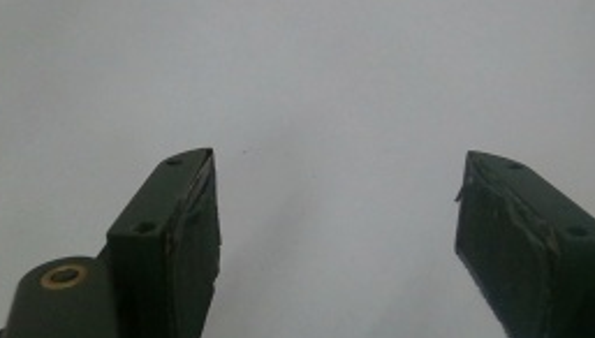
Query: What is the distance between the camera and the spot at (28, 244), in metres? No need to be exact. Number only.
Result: 0.14
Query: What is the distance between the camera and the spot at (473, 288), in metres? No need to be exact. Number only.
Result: 0.16
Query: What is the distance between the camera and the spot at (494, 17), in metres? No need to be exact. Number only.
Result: 0.21
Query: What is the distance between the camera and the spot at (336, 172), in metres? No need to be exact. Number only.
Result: 0.17
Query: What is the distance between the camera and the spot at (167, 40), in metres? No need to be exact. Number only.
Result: 0.17
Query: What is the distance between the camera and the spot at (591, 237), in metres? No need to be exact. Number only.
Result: 0.07
